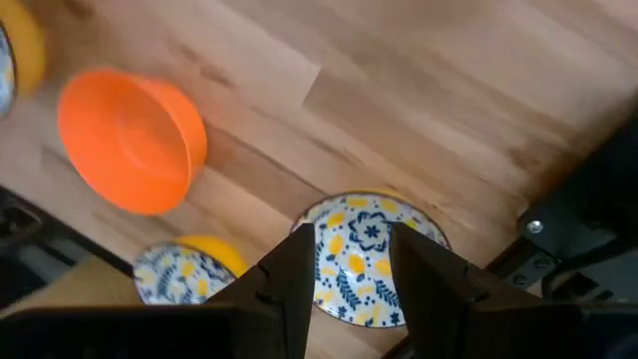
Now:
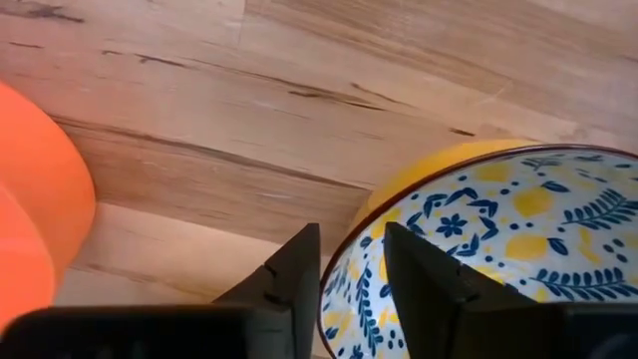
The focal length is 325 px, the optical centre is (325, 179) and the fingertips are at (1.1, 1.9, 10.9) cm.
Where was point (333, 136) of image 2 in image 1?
[325, 167]
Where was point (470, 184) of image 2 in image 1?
[380, 210]
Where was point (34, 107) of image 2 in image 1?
[197, 114]
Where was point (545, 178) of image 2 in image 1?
[415, 217]
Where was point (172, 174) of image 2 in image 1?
[244, 161]
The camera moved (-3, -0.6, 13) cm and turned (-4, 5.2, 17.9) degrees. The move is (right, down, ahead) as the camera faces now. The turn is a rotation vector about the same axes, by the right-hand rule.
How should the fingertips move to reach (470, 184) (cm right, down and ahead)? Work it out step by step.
Same point in image 1: (380, 210)
Lens distortion: small
Corrected for the turn = (380, 210) rotated by (4, -5.2, -17.9) degrees = (354, 174)
Disparity in x = 354 − 470 = -116 px
Pixels from centre = 354 − 325 = 29 px
Depth = (focal length × move right − pixels from centre × move ahead) / disparity = (325 × (-3) − 29 × 13) / (-116) = (-975 − 377) / (-116) = -1352 / (-116) = 11.7 cm
Right of the camera = (x − centre x) × depth / focal length = (470 − 325) × 11.7 / 325 = 5.2 cm
Down from the camera = (y − centre y) × depth / focal length = (184 − 179) × 11.7 / 325 = 0.2 cm
From the fingertips = (right, down, depth) − fingertips = (5.2, 0.2, 11.7) − (1.1, 1.9, 10.9) = (4.1, -1.7, 0.8) cm
Is that point where the fingertips would close? maybe
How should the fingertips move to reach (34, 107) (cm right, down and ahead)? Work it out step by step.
Same point in image 1: (197, 114)
Lens distortion: small
Corrected for the turn = (197, 114) rotated by (4, -5.2, -17.9) degrees = (142, 137)
Disparity in x = 142 − 34 = 108 px
Pixels from centre = 142 − 325 = -183 px
Depth = (focal length × move right − pixels from centre × move ahead) / disparity = (325 × (-3) − (-183) × 13) / 108 = (-975 − (-2379)) / 108 = 1404 / 108 = 13.0 cm
Right of the camera ≈ -11.8 cm
Down from the camera ≈ -2.9 cm
From the fingertips = (right, down, depth) − fingertips = (-11.8, -2.9, 13.0) − (1.1, 1.9, 10.9) = (-12.9, -4.8, 2.1) cm
Is that point where the fingertips would close? no
